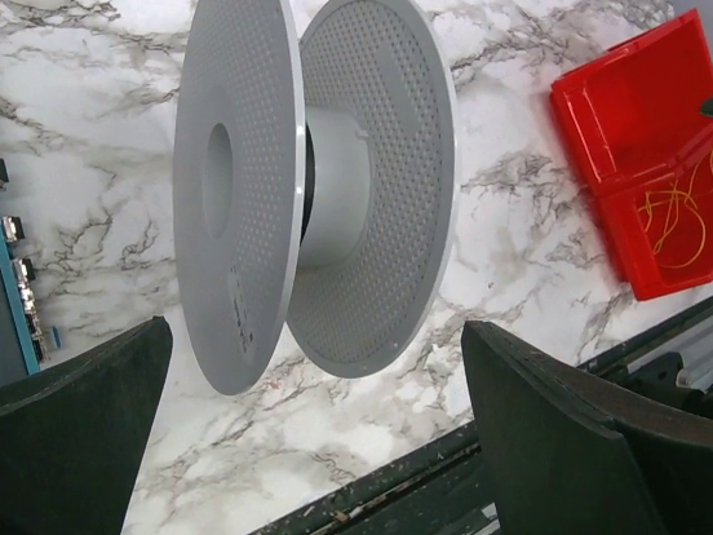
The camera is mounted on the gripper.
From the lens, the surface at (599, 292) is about 54.1 centimeters away.
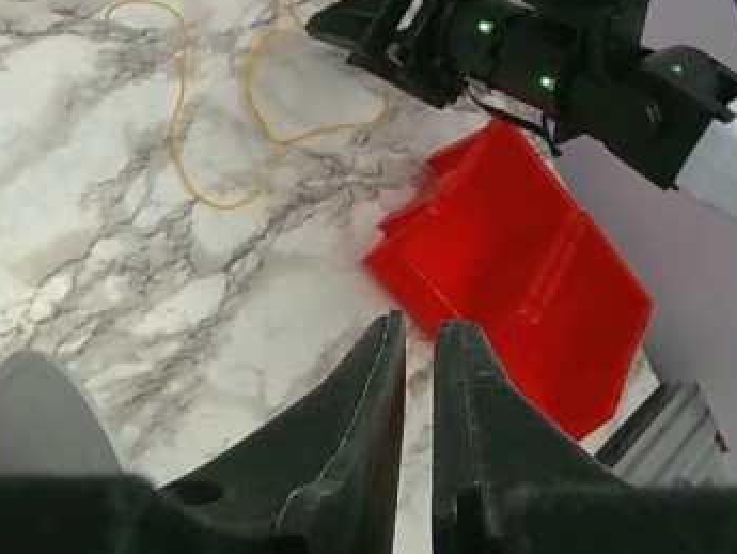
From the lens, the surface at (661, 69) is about 44.4 centimeters away.
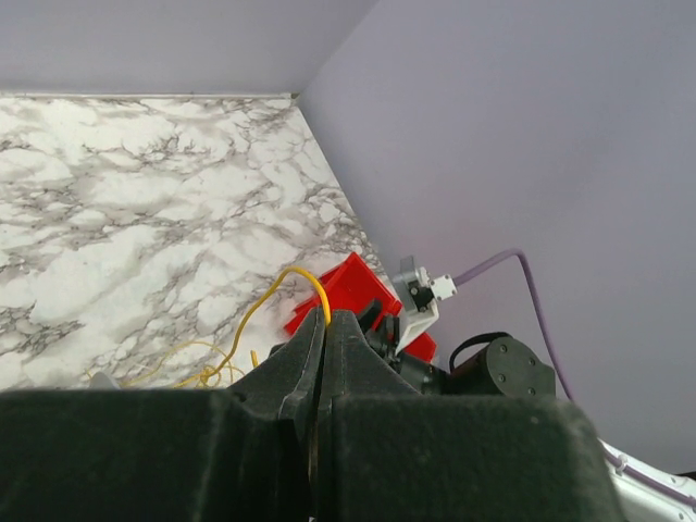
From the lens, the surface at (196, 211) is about 67.9 centimeters away.
